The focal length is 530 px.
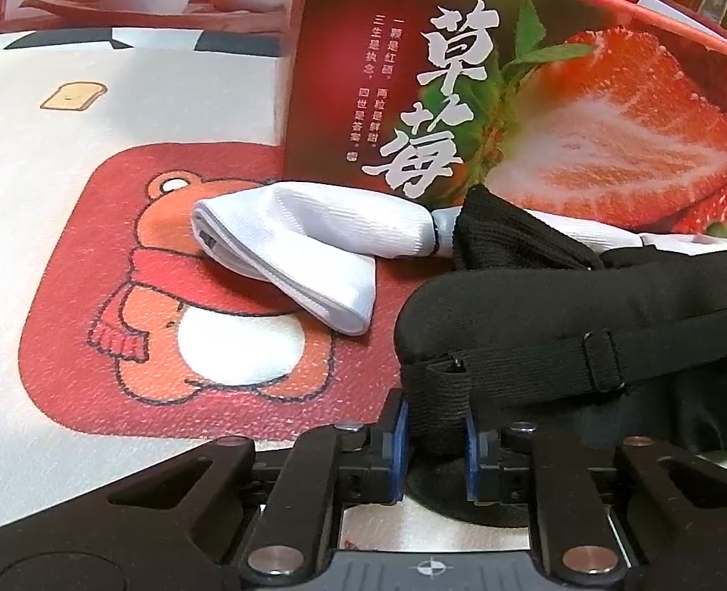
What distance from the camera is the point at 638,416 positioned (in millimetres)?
176

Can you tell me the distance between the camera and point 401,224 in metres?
0.210

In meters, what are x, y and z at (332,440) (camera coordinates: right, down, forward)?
(-0.006, 0.027, 0.099)

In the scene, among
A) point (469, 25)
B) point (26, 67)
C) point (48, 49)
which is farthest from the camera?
point (48, 49)

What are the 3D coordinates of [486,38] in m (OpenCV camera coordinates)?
(0.044, -0.097, 0.181)

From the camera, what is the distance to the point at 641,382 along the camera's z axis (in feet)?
0.575

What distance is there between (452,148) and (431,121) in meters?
0.016

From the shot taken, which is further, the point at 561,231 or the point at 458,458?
the point at 561,231

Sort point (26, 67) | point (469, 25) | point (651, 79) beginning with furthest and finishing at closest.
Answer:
1. point (26, 67)
2. point (651, 79)
3. point (469, 25)

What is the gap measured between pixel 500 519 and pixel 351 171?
0.146 m

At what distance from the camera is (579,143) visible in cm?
22.0

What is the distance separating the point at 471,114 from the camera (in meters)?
0.205

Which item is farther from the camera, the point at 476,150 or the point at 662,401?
the point at 476,150

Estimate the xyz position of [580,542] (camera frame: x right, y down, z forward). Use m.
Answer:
(0.028, 0.033, 0.061)

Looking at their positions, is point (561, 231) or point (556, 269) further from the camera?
point (561, 231)

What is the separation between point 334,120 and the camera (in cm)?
20.1

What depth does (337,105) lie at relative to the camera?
196mm

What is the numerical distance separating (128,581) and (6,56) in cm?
46.3

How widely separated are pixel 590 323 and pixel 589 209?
0.315 ft

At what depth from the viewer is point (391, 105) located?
199 mm

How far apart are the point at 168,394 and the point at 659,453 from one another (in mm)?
145

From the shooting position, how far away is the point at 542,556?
0.061 meters

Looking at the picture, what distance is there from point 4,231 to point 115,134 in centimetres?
9.6
